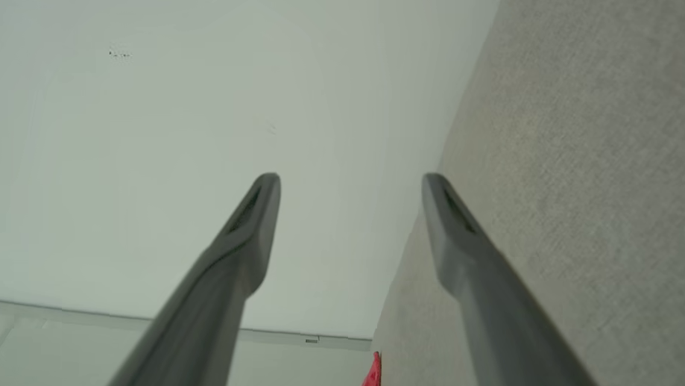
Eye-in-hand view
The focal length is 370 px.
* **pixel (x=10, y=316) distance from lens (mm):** 936
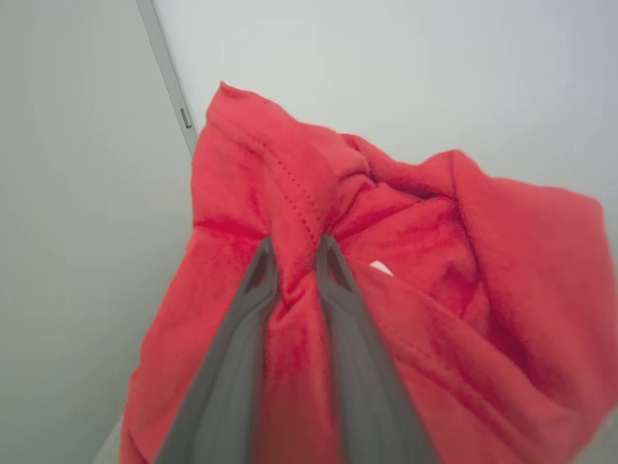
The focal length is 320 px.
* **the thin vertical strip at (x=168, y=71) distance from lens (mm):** 472
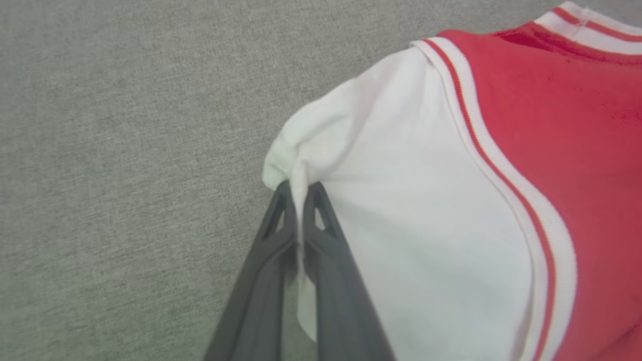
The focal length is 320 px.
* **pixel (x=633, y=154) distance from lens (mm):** 147
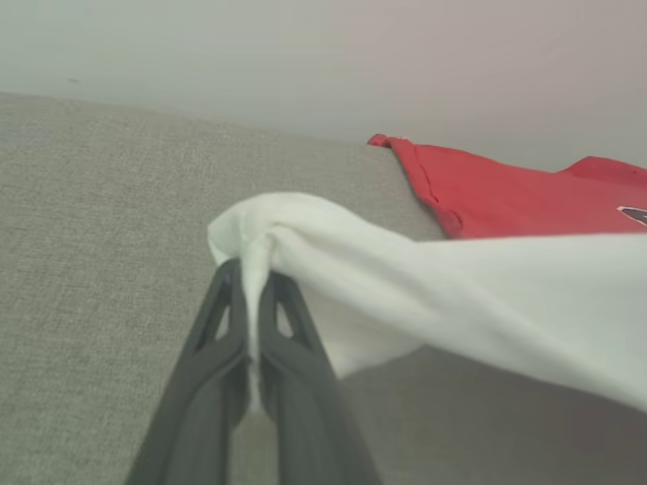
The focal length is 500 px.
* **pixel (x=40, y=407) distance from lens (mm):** 155
